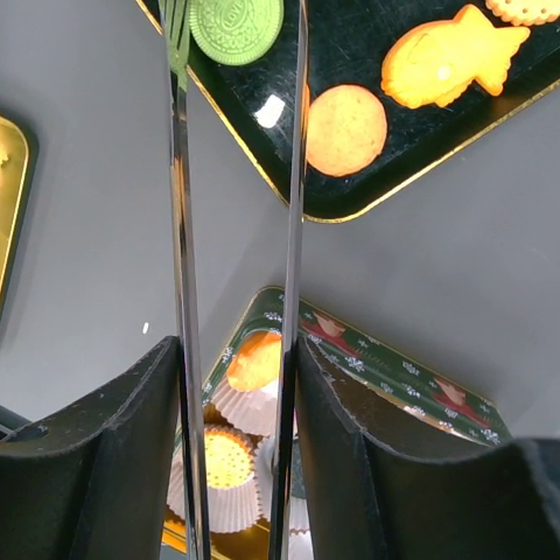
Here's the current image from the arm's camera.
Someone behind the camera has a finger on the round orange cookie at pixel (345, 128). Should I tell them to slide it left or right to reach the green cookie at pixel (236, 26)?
left
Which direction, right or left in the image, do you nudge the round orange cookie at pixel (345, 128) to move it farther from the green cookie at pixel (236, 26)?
right
